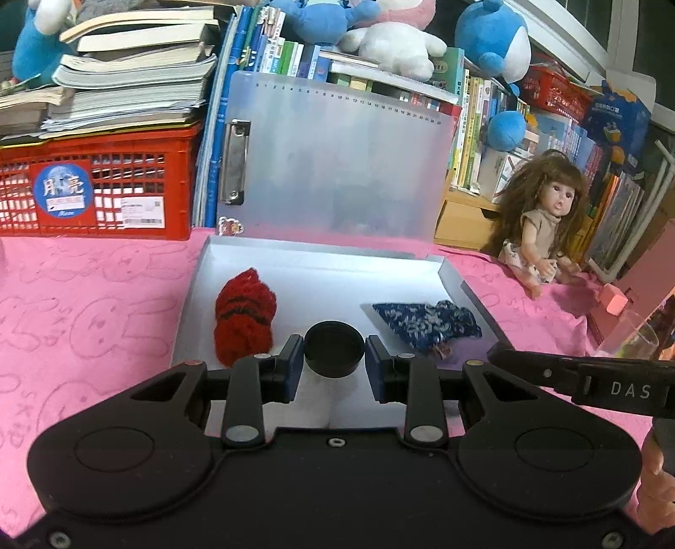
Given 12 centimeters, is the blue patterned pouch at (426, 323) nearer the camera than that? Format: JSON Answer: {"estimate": false}
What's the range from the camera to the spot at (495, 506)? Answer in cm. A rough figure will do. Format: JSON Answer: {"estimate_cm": 4}
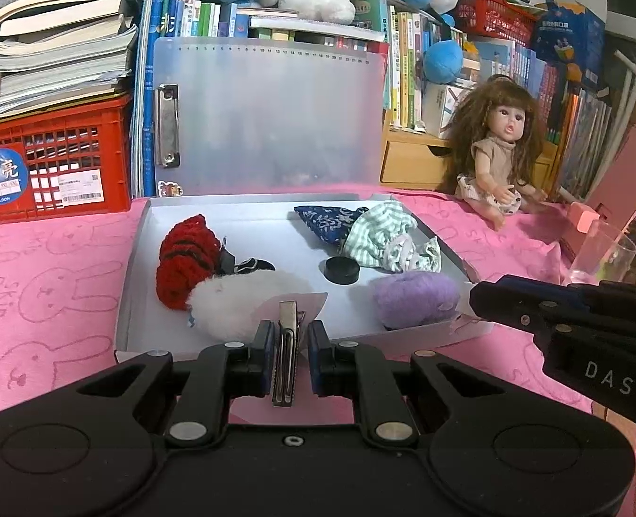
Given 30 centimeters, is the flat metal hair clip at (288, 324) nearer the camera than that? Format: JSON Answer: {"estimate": true}
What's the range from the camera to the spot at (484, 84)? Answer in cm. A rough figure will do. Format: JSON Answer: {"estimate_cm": 51}
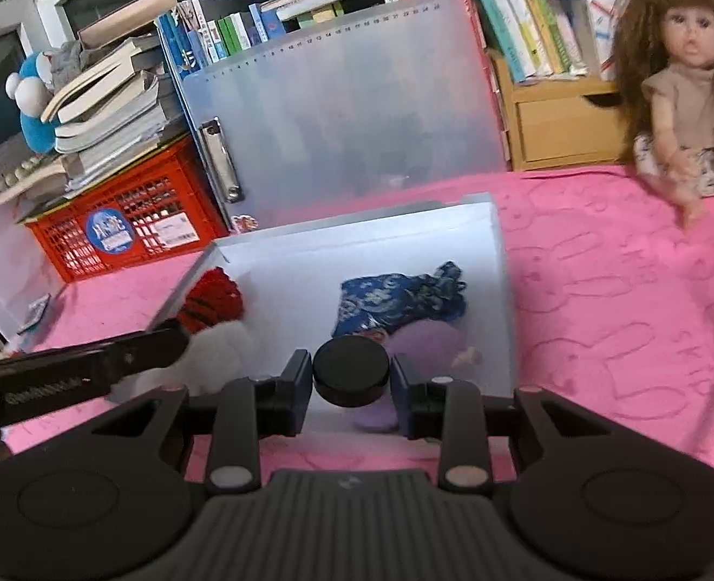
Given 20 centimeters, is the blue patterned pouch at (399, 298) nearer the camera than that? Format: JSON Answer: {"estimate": false}
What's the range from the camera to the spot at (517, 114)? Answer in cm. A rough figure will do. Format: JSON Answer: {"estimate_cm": 38}
